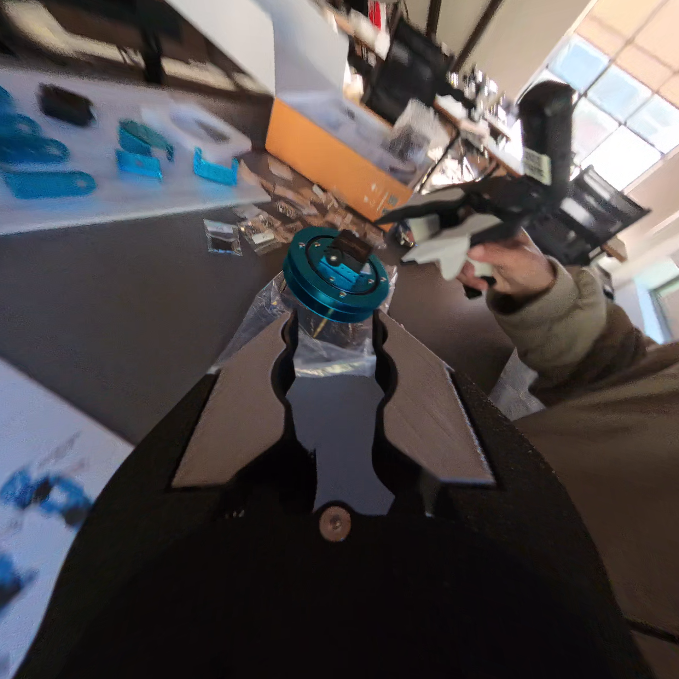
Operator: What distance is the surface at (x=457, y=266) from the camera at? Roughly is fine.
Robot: 31 cm
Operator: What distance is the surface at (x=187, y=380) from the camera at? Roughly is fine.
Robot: 25 cm
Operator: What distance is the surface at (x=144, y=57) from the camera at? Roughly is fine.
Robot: 117 cm
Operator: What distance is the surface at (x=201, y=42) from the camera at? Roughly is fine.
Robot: 289 cm
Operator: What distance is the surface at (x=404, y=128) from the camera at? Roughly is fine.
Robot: 67 cm
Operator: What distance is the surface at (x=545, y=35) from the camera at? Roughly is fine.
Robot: 433 cm
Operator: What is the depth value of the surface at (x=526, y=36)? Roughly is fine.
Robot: 446 cm
